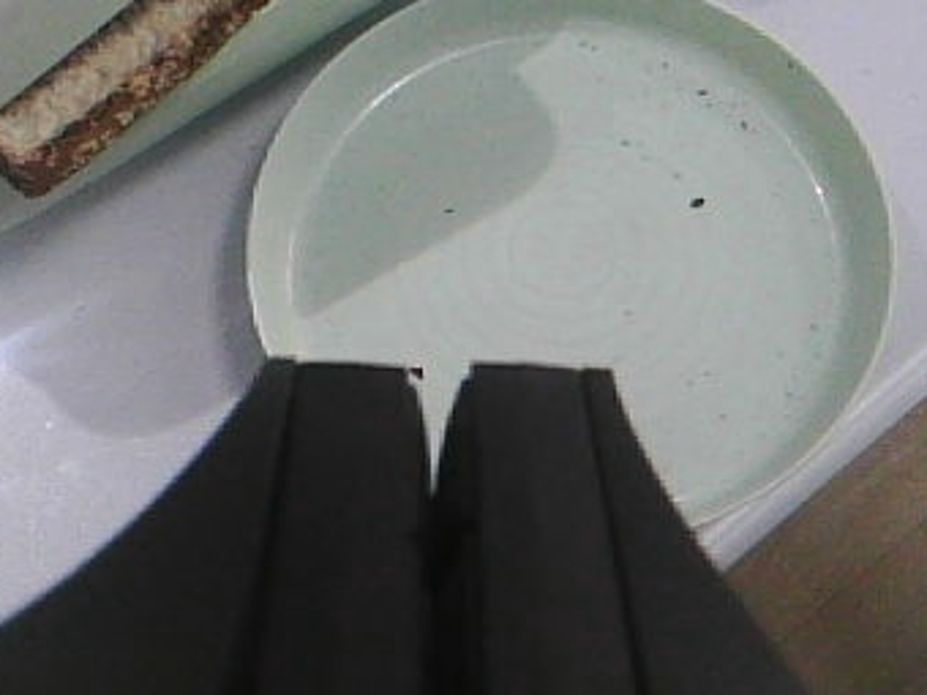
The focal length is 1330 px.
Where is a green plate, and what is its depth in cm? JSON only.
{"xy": [576, 205], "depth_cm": 40.6}
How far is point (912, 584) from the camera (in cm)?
108.0
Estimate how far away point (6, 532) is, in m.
0.373
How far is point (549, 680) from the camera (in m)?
0.076
